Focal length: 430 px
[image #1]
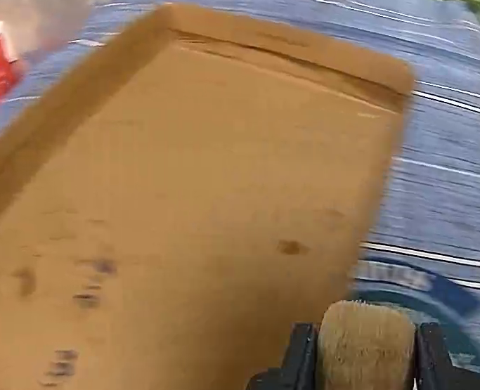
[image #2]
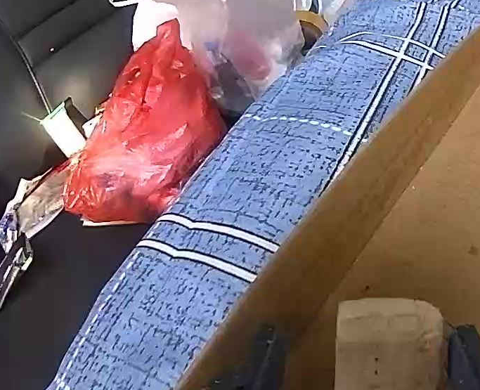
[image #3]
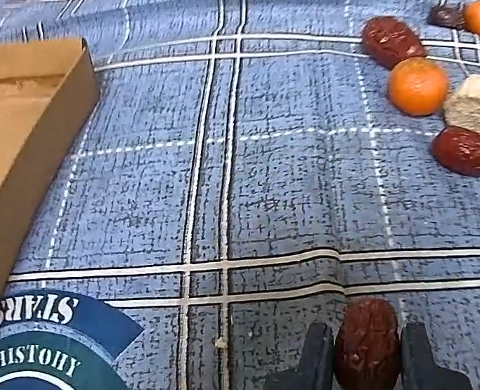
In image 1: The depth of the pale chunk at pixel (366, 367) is 10 centimetres.
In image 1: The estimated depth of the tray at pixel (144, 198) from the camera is 24 centimetres.
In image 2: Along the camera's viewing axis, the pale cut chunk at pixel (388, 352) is 10 centimetres out.
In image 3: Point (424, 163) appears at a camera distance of 19 centimetres.
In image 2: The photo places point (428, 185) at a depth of 17 centimetres.
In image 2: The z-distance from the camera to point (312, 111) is 21 centimetres.
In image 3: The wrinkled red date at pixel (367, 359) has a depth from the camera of 10 centimetres.
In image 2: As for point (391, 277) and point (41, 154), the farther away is point (41, 154).
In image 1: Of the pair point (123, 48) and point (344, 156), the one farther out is point (123, 48).
